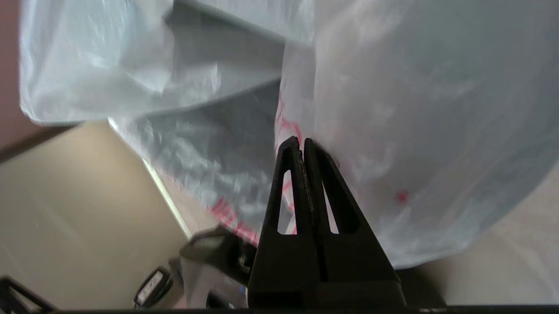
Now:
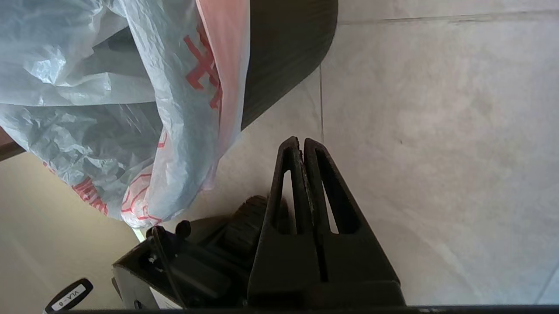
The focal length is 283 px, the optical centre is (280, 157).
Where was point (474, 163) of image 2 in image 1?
out of view
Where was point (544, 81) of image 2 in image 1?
out of view
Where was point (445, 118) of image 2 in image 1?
out of view
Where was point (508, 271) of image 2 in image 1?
out of view
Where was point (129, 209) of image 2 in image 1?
hidden
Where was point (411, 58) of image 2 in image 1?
out of view
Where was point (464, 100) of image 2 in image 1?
out of view
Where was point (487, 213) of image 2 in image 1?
out of view
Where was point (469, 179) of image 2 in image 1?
out of view
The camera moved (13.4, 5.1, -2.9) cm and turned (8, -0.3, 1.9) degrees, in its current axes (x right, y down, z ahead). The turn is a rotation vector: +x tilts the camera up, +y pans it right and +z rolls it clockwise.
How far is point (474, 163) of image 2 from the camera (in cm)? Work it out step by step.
Same point in image 1: out of view, so can't triangulate
Depth by eye: about 33.0 cm
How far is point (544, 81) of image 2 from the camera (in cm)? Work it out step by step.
Same point in image 1: out of view, so can't triangulate
Depth by eye: about 26.2 cm
